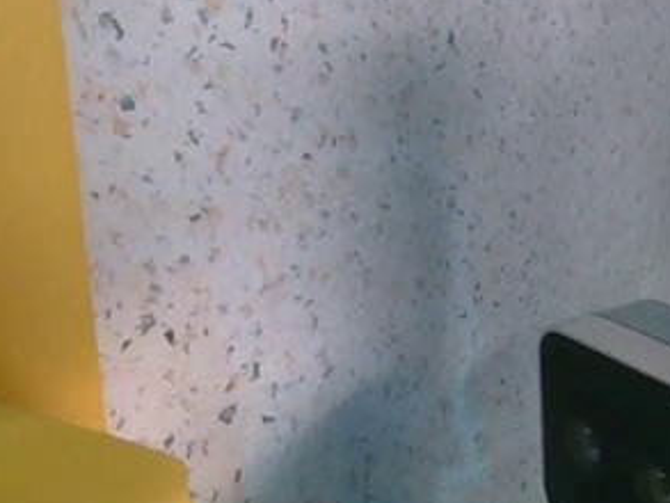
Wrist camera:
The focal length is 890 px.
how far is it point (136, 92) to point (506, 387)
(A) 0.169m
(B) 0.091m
(A) 0.169m
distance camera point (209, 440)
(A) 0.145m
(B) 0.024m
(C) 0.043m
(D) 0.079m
(A) 0.145m
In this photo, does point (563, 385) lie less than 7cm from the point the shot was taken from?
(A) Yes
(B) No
(B) No
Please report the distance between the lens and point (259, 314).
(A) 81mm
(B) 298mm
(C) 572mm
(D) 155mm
(D) 155mm
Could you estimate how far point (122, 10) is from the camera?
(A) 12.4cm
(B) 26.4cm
(A) 12.4cm
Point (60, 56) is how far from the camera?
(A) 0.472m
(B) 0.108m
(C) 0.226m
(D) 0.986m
(B) 0.108m
